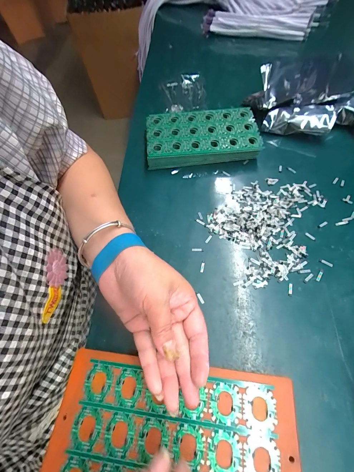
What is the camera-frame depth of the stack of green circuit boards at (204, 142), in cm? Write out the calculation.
Opposite edges: (146, 142), (259, 132)
Actual size across the view: about 22.1 cm
Size in pixels = sqrt((259 - 146)^2 + (142 - 132)^2) = 113 px
Focal length: about 230 px
Depth = focal length * actual size / size in pixels = 230 * 22.1 / 113 = 45.0 cm
